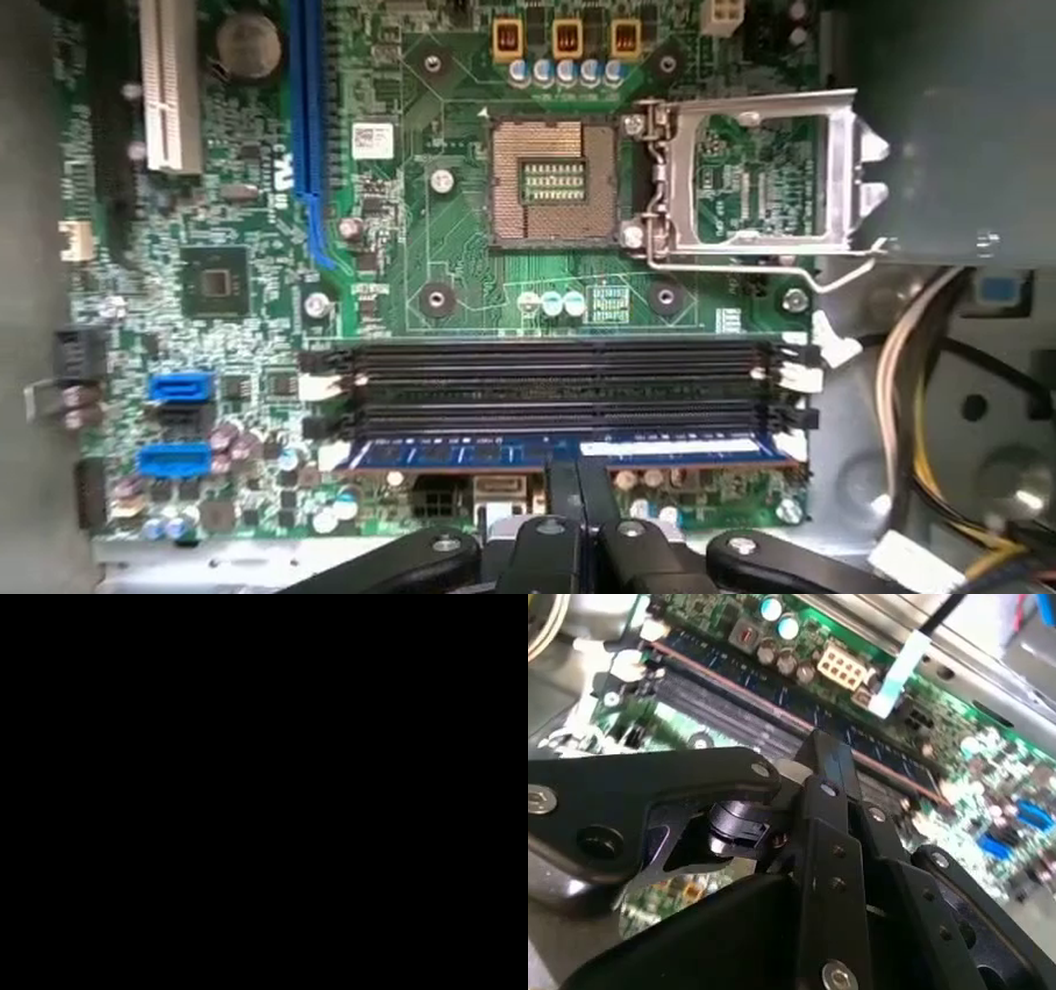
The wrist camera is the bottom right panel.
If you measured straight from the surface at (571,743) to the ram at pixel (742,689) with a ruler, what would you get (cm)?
Roughly 7.9 centimetres.

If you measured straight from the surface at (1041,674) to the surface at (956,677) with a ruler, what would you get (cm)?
Roughly 4.2 centimetres.

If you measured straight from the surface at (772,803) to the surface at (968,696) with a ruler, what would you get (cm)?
Roughly 14.0 centimetres.

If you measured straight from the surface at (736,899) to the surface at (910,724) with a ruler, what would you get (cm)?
Roughly 14.1 centimetres.

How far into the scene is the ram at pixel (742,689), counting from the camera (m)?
Depth: 0.173 metres.

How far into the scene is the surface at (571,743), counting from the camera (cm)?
The camera is 19.5 centimetres from the surface at (571,743).

